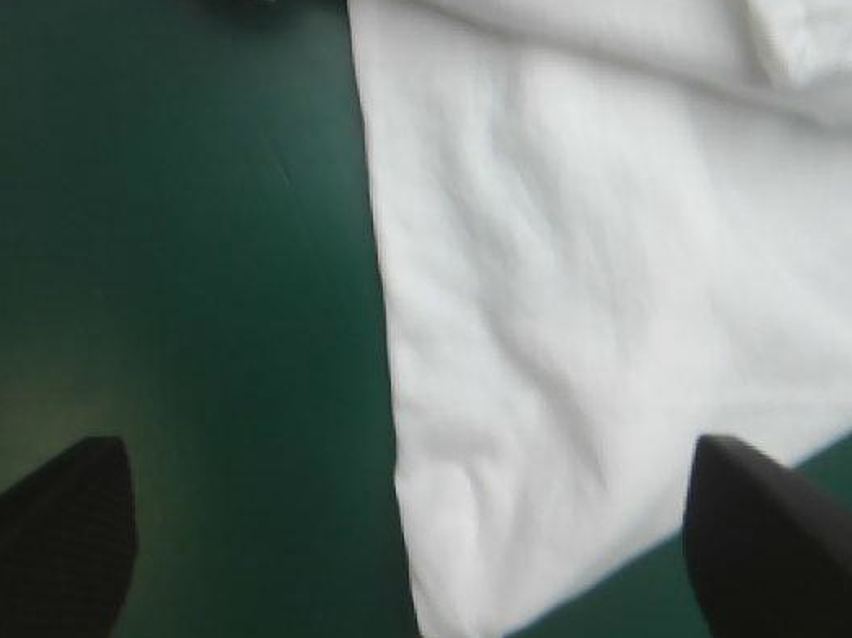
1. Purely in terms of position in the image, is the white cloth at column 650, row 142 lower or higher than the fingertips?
Higher
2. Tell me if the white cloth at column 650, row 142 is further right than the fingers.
Yes
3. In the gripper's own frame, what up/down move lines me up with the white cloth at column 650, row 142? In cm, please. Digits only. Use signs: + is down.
-2.0
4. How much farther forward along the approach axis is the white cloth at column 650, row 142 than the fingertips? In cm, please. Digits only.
16.4
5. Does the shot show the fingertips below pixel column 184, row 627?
No
